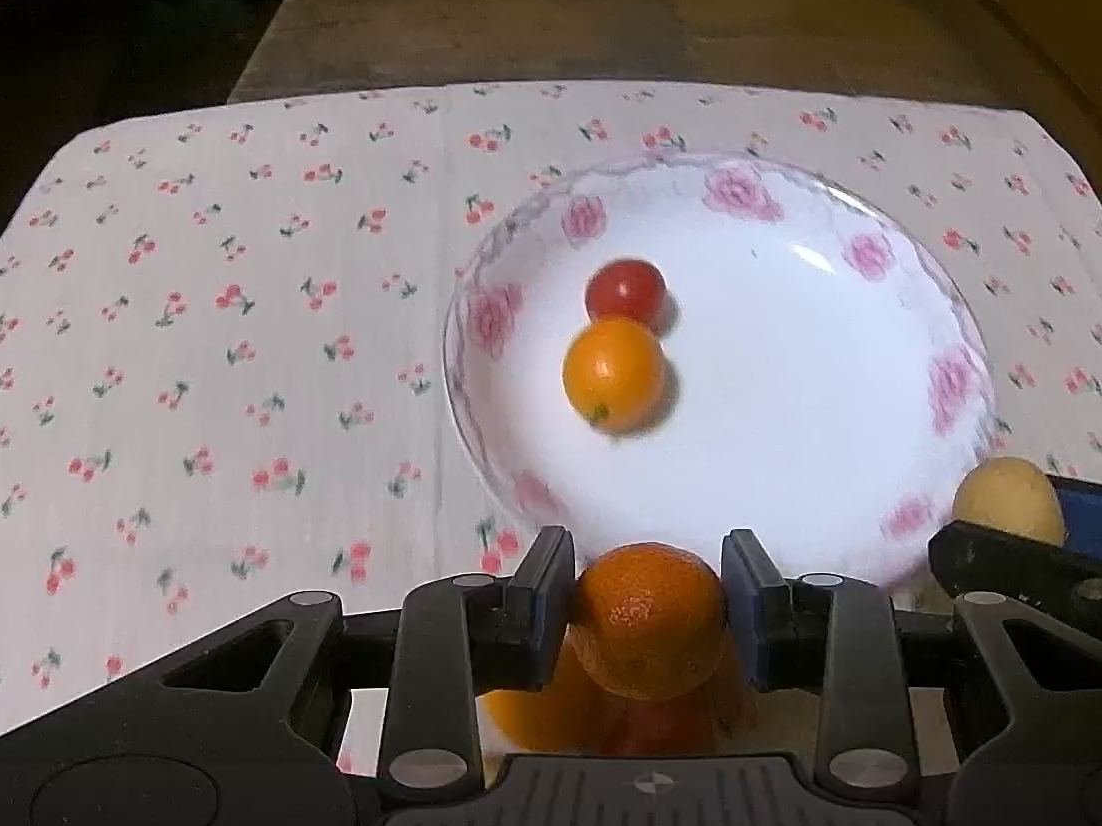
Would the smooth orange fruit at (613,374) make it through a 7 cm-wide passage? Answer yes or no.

Yes

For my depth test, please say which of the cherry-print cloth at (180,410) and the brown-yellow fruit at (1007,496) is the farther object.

The cherry-print cloth

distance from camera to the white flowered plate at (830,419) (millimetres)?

262 mm

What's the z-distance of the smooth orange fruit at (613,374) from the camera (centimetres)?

23.3 cm

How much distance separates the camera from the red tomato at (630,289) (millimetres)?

255 mm

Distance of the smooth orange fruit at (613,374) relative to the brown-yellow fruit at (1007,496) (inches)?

4.9 in

